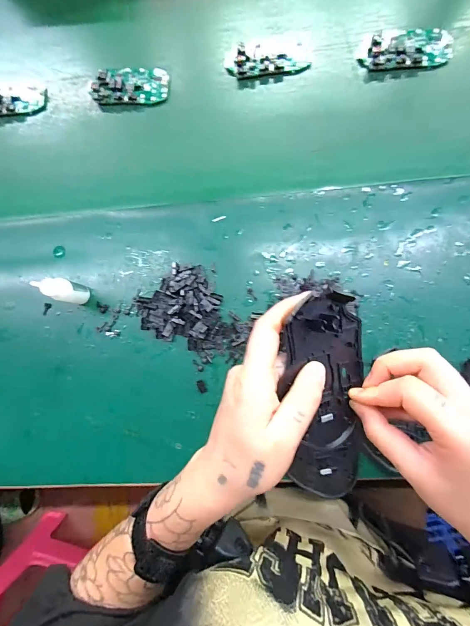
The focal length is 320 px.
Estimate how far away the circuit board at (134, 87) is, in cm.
38.9
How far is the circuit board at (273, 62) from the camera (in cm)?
37.7
